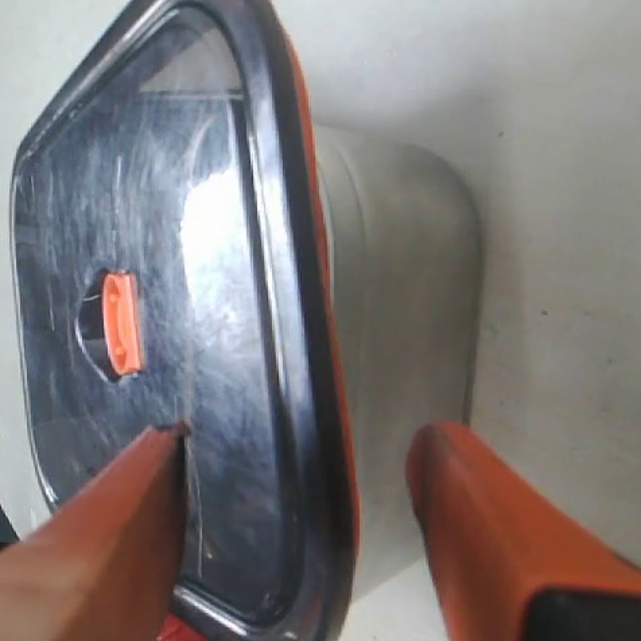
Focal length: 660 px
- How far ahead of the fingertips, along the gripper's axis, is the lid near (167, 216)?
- 5.0cm forward.
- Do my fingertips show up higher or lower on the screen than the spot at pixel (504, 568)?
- In the image, the fingertips appear higher than the spot at pixel (504, 568).
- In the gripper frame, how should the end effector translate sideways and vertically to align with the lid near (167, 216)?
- You'd move 3.2cm to the left and 3.5cm up.
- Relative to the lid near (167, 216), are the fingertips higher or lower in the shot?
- The fingertips are lower in the shot.
